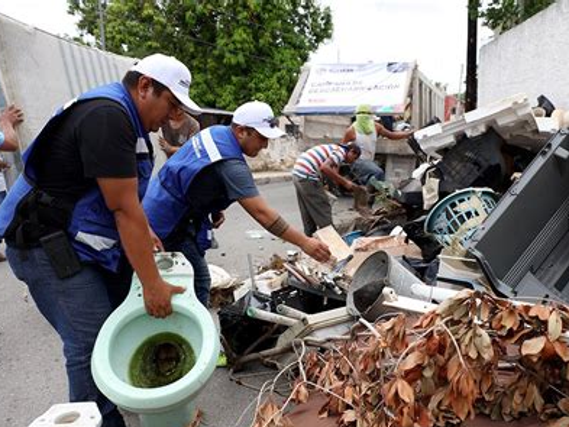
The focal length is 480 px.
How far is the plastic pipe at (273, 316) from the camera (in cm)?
292.0
